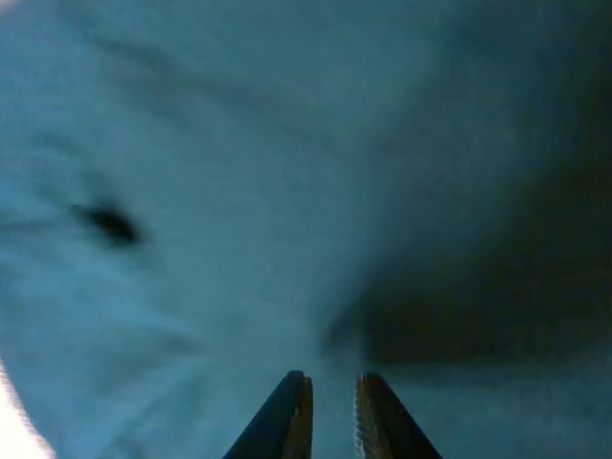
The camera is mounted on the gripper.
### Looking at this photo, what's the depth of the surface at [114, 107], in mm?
I'd estimate 144 millimeters.

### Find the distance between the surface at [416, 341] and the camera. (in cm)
Estimated at 11.6 centimeters.

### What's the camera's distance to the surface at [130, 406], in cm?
It's 20.0 centimeters away.

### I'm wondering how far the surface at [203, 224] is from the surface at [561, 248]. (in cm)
Straight line: 9.8 centimeters.

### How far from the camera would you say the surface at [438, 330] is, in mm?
112 millimeters from the camera.

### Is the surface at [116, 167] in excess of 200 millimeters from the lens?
No.

